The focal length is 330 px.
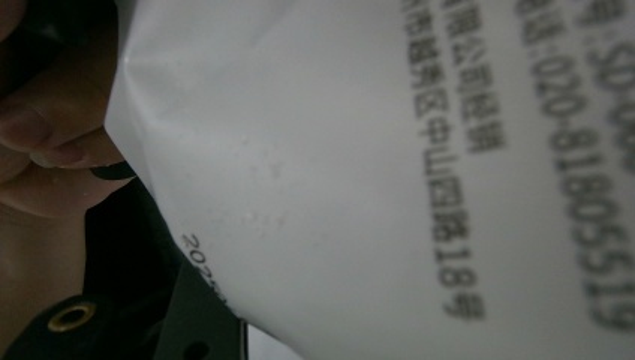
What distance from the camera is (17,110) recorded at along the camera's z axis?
0.100 meters

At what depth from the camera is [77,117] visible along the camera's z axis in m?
0.108

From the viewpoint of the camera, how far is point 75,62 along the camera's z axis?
105 millimetres

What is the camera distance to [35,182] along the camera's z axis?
138 millimetres
